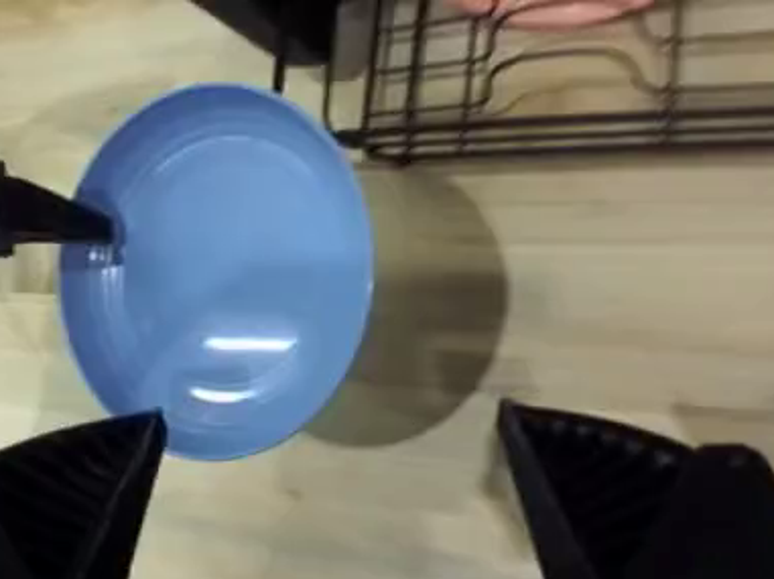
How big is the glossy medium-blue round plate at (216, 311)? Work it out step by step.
Physical span ≈ 17.0 cm
Edge pixels: (216, 86), (216, 458)
Apparent span = 458 - 86 = 372 px
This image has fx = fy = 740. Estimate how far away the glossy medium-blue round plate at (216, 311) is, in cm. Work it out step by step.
Depth = focal length * physical span / apparent span = 740 * 17.0 / 372 = 33.8 cm
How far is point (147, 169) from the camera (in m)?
0.373
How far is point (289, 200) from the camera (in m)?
0.340
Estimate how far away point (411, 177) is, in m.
0.461
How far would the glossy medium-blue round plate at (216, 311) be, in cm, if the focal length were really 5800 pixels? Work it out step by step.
Depth = focal length * physical span / apparent span = 5800 * 17.0 / 372 = 265.1 cm
